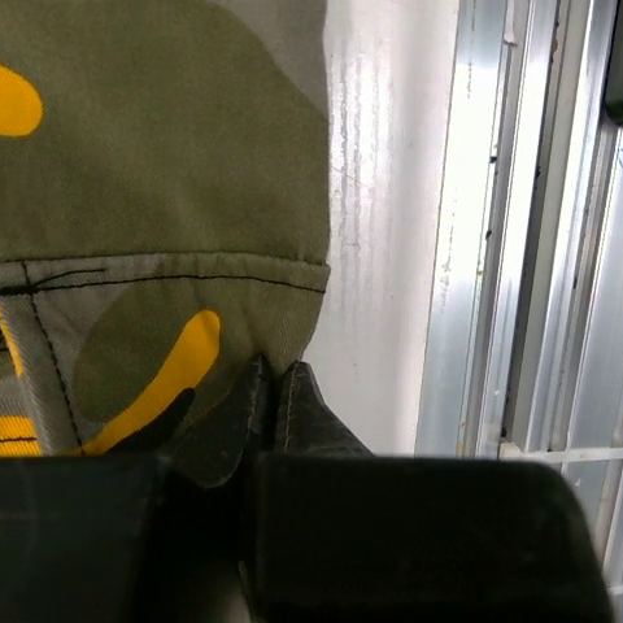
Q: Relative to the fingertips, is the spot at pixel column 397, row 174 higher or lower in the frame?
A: higher
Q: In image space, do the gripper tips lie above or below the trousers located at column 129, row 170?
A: below
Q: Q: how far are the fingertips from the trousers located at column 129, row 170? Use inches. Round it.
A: 3 inches
